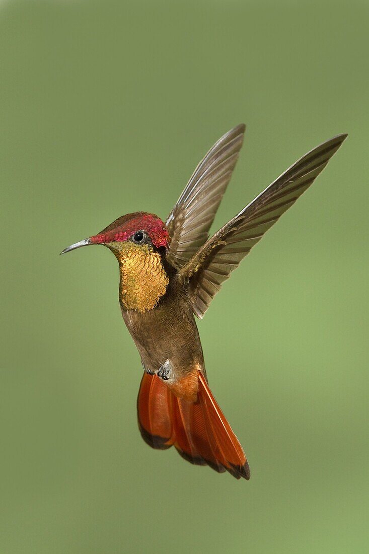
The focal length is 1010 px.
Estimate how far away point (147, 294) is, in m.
0.235
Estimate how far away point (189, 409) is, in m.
0.276
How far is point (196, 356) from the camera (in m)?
0.263
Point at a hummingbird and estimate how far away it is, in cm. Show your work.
Pixel: (188, 290)
Edges: (158, 448), (235, 127)
Span in the image = √((235 - 158)² + (448 - 127)²) = 330 px
Actual span ≈ 8.3 cm
Distance = focal length · actual span / span in the image = 1010 · 8.3 / 330 = 25.4 cm
